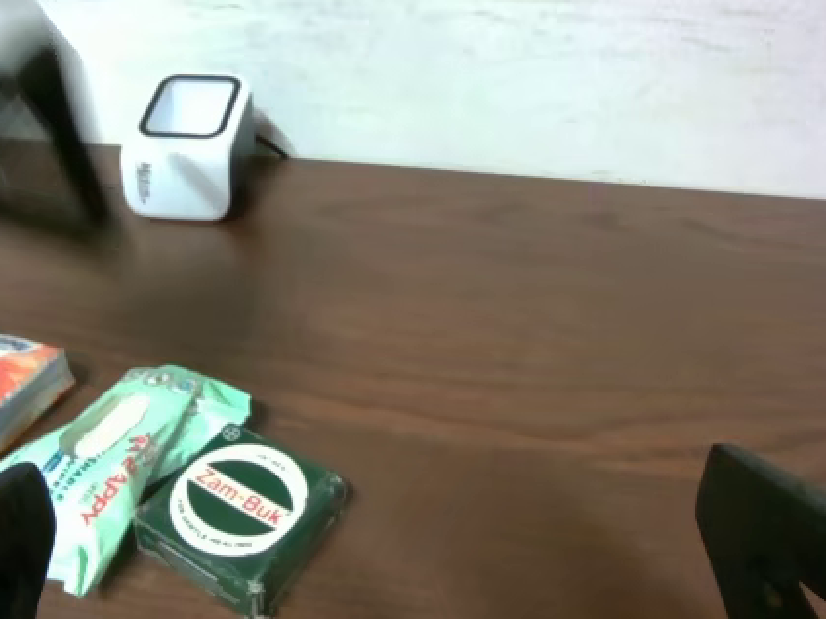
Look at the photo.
> How much jaw opening does the box located at x=233, y=524 require? I need it in centimetres.
6.4cm
> What is the depth value of the mint-green packet located at x=145, y=426? I need it in centimetres.
28.2cm
> Compute the depth of the box located at x=233, y=524 in camera coordinates. I need it in centimetres.
25.0cm
